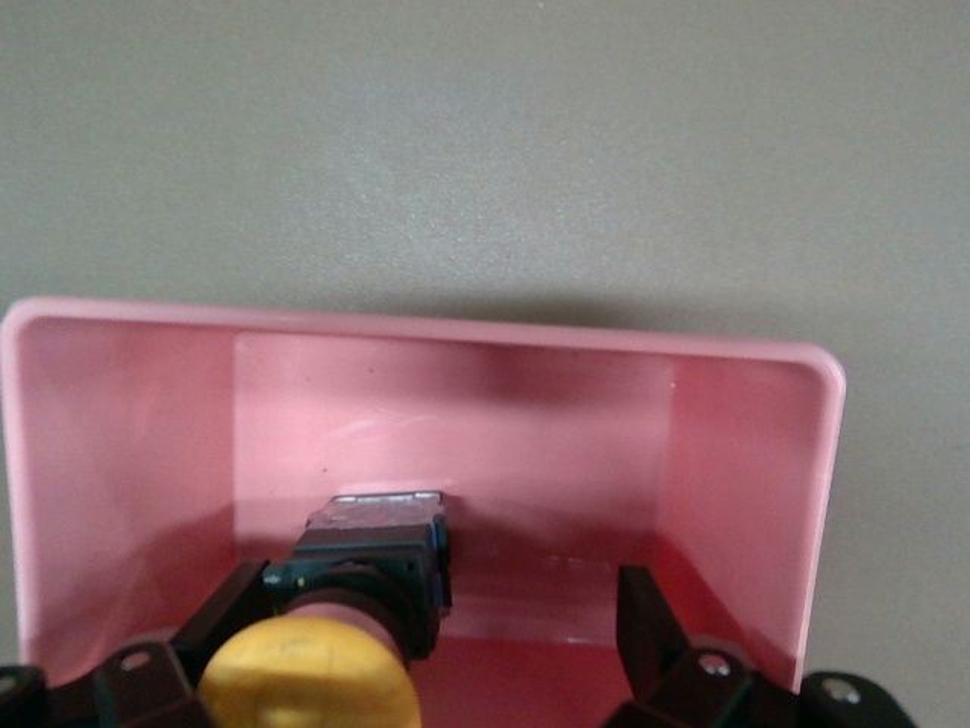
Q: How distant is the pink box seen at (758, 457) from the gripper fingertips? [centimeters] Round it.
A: 9 cm
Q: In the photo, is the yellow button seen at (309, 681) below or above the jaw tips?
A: below
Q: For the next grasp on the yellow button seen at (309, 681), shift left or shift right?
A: left
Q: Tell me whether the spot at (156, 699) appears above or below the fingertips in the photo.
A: below
